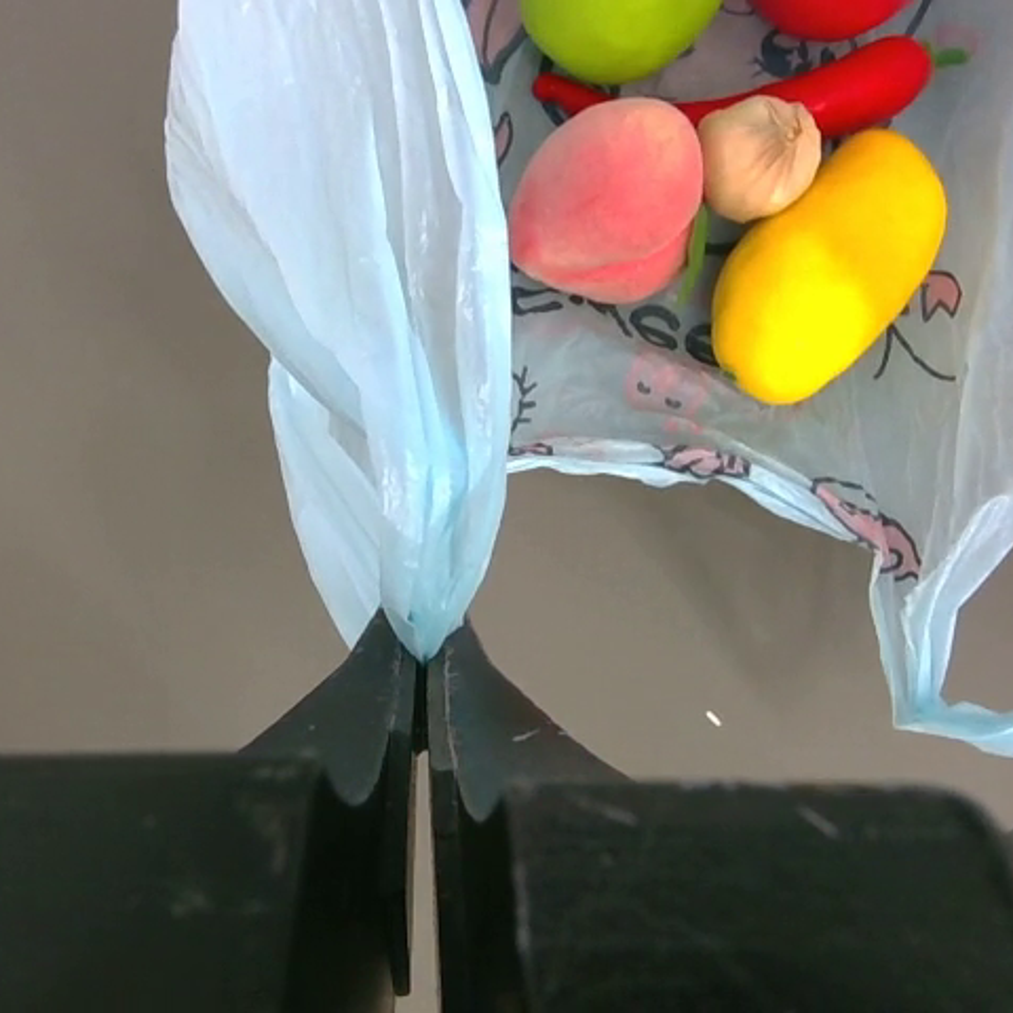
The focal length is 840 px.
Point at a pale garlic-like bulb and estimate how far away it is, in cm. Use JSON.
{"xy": [760, 142], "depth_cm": 30.4}
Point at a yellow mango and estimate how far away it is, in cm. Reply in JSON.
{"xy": [822, 275], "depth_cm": 31.2}
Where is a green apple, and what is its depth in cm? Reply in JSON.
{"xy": [602, 41], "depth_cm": 29.9}
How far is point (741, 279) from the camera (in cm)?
32.2
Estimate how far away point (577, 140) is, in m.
0.31
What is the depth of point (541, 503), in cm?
36.4
